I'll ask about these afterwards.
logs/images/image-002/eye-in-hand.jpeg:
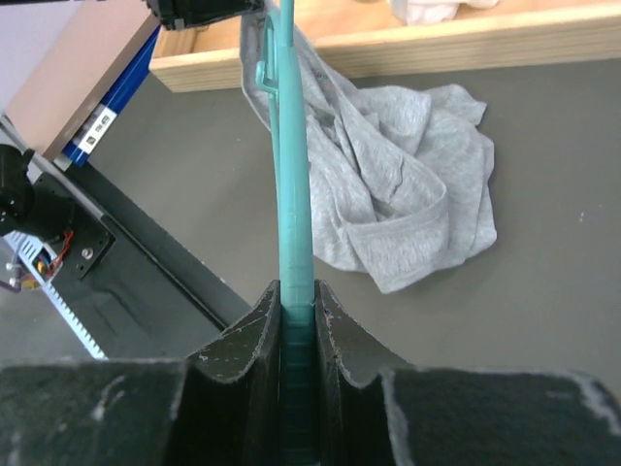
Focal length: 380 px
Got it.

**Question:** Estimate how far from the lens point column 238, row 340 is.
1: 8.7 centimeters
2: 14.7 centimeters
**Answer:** 1

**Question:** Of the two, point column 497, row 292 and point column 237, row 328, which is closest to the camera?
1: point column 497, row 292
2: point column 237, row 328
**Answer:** 2

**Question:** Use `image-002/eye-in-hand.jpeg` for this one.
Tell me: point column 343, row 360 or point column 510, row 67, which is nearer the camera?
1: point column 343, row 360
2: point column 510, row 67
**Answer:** 1

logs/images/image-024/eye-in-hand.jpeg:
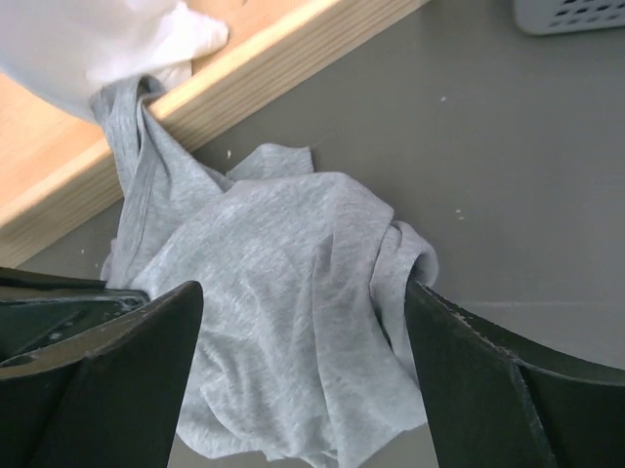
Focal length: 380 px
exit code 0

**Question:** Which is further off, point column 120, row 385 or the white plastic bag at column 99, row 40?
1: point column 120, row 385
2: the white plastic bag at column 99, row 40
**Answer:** 2

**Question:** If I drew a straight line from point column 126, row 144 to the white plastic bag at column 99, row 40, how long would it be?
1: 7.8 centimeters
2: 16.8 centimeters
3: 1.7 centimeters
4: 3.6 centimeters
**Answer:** 1

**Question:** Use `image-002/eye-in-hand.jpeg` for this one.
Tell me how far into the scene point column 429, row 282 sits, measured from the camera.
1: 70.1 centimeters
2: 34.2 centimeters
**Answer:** 2

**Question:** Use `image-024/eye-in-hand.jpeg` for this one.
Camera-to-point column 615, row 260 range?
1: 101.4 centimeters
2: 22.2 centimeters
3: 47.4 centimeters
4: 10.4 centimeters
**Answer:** 2

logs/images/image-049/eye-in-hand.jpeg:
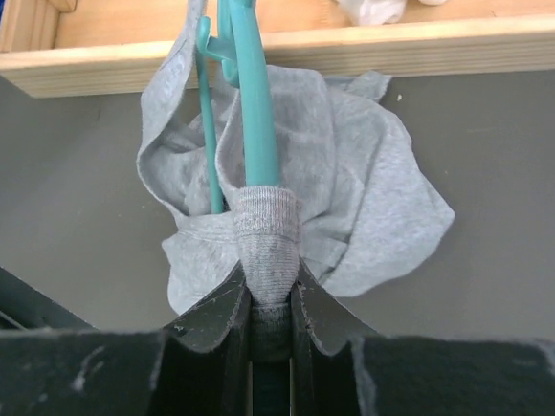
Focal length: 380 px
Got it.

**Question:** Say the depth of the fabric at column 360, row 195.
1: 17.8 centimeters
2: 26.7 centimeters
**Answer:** 2

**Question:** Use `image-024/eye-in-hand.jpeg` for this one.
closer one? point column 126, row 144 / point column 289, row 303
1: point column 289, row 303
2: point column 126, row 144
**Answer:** 1

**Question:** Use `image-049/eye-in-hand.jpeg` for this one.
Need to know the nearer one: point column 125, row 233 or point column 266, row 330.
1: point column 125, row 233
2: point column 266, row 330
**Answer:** 2

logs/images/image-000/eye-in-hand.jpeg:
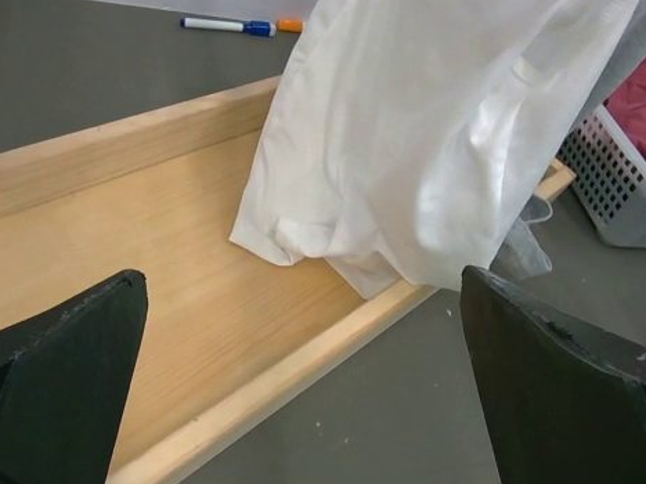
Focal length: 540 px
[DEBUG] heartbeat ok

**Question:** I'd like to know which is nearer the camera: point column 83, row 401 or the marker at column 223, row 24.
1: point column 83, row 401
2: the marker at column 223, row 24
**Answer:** 1

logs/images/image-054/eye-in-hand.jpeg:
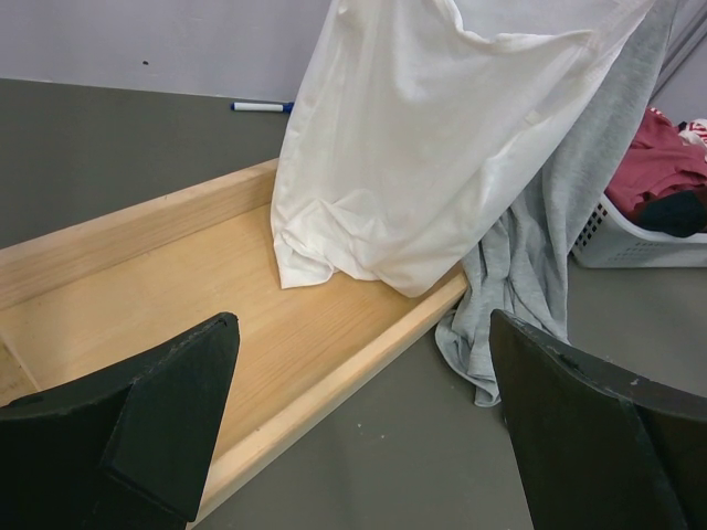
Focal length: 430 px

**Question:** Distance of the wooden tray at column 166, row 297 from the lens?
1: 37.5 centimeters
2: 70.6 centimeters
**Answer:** 1

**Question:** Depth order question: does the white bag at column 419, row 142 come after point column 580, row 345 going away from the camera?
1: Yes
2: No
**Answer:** 2

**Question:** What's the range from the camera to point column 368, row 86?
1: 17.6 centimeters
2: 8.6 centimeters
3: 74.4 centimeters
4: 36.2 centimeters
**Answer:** 4

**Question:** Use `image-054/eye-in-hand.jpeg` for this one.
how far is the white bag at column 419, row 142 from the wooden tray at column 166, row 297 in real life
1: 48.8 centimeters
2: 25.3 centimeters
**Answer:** 2

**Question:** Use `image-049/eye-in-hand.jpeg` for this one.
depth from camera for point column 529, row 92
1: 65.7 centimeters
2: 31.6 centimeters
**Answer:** 2

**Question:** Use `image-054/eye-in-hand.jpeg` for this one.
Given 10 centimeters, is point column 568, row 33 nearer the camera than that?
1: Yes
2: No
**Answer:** 2

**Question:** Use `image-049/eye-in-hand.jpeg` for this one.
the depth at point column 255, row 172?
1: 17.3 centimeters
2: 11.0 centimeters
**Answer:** 2

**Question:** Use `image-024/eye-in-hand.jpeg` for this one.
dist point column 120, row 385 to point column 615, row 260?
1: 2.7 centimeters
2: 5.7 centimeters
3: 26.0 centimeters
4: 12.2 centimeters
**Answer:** 3

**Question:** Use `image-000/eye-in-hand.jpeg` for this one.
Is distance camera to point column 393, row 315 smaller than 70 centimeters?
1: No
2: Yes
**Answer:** 2

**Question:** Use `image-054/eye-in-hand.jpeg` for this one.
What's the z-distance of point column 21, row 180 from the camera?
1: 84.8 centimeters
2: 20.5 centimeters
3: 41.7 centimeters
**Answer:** 3

